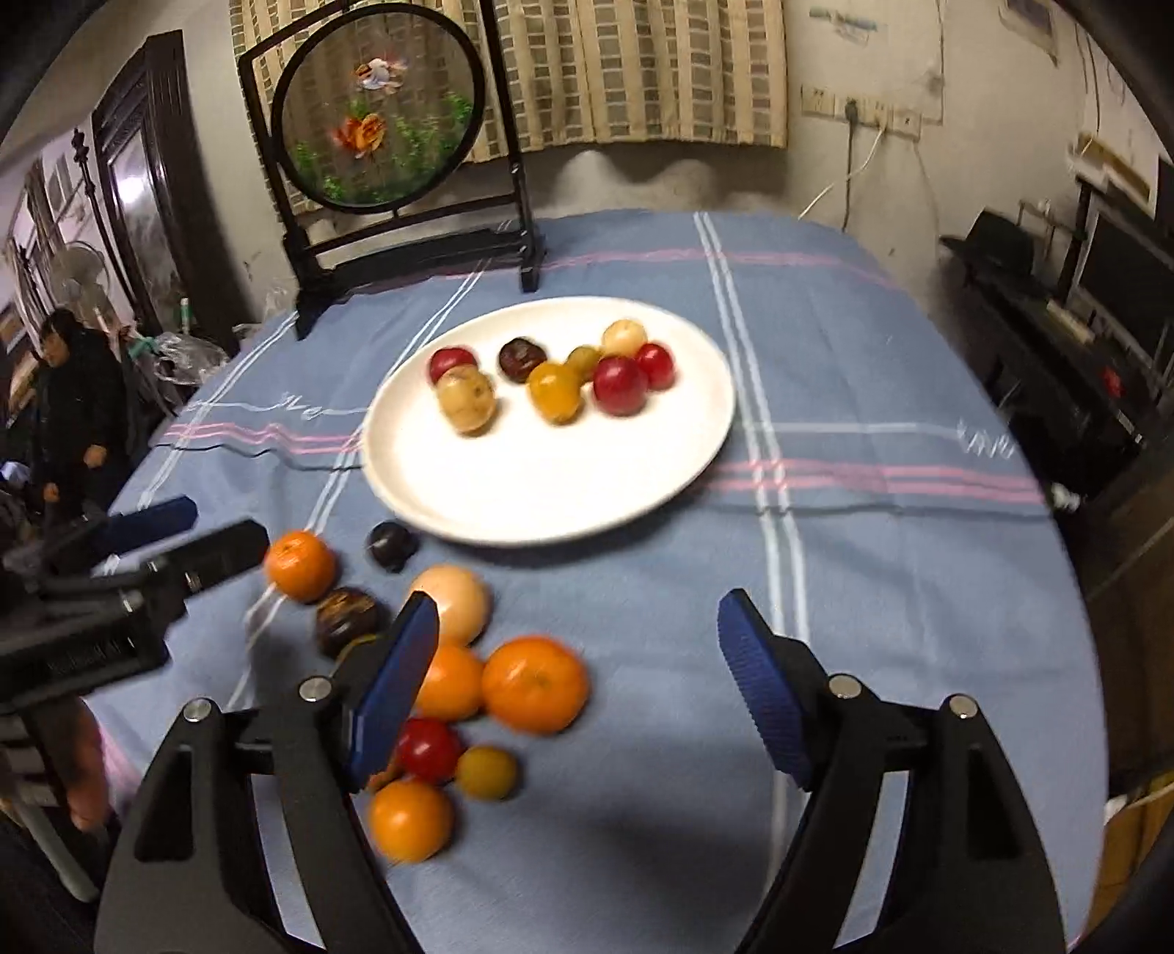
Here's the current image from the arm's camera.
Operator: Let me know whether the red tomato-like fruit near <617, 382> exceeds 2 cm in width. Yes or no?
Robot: yes
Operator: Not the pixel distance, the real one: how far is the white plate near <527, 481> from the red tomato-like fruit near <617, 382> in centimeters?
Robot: 8.8
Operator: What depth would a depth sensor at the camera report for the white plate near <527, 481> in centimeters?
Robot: 28.5
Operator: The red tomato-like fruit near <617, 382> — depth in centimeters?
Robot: 29.3
